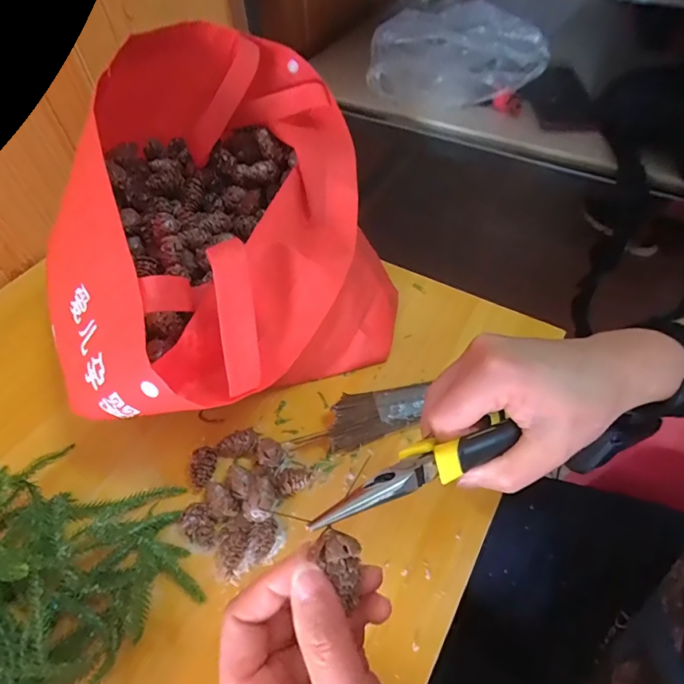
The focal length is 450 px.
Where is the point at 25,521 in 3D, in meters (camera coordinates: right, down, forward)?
(-0.244, 0.138, 0.343)

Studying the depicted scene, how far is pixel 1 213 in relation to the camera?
0.518 metres

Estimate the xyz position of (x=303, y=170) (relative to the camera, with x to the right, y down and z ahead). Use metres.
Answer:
(-0.035, -0.154, 0.400)

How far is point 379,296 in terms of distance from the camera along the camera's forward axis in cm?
43.7

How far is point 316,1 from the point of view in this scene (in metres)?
0.762

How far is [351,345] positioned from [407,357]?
0.070 m

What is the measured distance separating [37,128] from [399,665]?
0.636m

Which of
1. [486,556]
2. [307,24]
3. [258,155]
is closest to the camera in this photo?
[486,556]

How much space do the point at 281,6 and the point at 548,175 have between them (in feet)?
1.864

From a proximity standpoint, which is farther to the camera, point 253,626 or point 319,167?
point 319,167

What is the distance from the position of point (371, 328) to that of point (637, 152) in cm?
53.4

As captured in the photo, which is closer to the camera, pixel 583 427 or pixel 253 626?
pixel 253 626

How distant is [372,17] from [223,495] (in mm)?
825

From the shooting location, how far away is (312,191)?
393 millimetres

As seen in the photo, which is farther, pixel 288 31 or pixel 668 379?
pixel 288 31

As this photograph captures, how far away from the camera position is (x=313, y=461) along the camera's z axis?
39.3 centimetres

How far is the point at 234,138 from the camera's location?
1.654 ft

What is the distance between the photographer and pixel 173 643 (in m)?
0.324

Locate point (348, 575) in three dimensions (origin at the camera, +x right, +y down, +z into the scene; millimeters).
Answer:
(3, 93, 178)

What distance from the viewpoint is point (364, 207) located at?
871mm

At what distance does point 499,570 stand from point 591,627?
3.03 inches

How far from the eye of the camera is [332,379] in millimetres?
441

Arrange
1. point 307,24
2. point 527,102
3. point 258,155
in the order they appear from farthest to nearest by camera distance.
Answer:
point 307,24
point 527,102
point 258,155
